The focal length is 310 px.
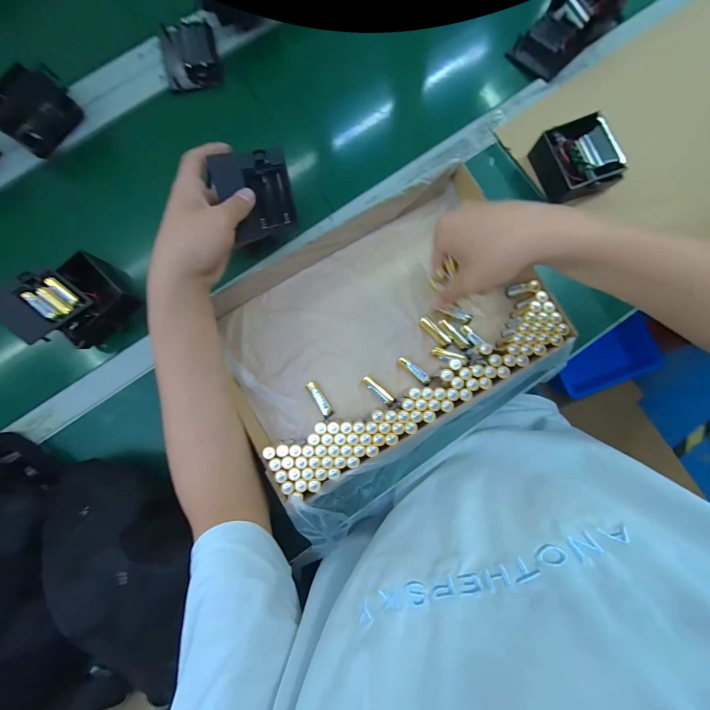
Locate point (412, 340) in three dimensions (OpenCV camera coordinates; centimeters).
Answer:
(7.4, -1.8, 40.0)

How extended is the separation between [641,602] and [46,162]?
0.759 meters

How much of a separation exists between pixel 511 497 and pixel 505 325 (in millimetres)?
212

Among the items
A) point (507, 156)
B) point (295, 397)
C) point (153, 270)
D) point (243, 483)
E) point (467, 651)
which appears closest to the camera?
point (467, 651)

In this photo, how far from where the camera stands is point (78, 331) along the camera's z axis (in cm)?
39.0

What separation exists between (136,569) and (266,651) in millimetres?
176

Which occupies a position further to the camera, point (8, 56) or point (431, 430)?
point (8, 56)

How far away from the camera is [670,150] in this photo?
0.601m

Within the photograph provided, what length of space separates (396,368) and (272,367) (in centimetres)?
15.9

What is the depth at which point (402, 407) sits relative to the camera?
1.133 ft

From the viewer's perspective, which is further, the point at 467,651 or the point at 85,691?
the point at 85,691

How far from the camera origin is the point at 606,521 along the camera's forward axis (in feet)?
0.679

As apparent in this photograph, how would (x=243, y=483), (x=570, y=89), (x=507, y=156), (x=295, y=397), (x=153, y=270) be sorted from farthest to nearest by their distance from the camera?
(x=570, y=89) > (x=507, y=156) > (x=295, y=397) > (x=243, y=483) > (x=153, y=270)

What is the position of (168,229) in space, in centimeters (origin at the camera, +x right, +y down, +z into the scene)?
(-16.8, -11.3, 27.9)

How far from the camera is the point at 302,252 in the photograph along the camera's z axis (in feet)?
1.235

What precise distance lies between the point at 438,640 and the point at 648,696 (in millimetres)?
92

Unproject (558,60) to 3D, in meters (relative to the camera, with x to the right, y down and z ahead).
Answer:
(0.295, -0.427, 0.449)

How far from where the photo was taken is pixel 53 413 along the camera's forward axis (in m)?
0.399

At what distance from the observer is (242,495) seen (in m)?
0.323

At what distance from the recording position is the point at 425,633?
0.607 ft

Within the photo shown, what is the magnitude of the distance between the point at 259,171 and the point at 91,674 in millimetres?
605

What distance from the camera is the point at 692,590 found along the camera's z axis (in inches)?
5.96

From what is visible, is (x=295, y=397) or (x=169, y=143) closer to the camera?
(x=295, y=397)
